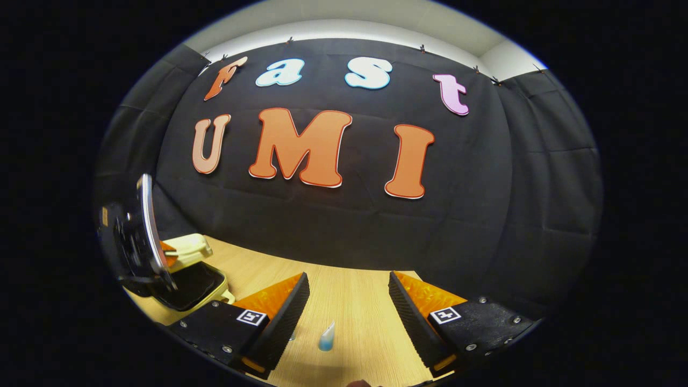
### Any idea how far the surface at (403, 273) is from the surface at (430, 123)? [millimetres] Answer in JSON.
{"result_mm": 696}

### Depth to the surface at (403, 273), please. [millimetres] Answer in JSON.
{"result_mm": 629}

### What depth would a depth sensor at the camera report for the surface at (430, 123)? [millimetres] Answer in JSON.
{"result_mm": 555}

### Could you check if the surface at (288, 114) is closer to the camera than 200 millimetres? Answer in JSON.
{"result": false}

### If you measured straight from the surface at (242, 201) to the surface at (271, 211) with a ruler, what would you get? [millimetres] Answer in JSON.
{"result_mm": 134}

### Let me know the depth of the surface at (414, 224). [millimetres] Answer in JSON.
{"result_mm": 598}

### Please determine how far apart the surface at (288, 114) and the surface at (302, 169) are. [millimetres] Answer in JSON.
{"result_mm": 247}

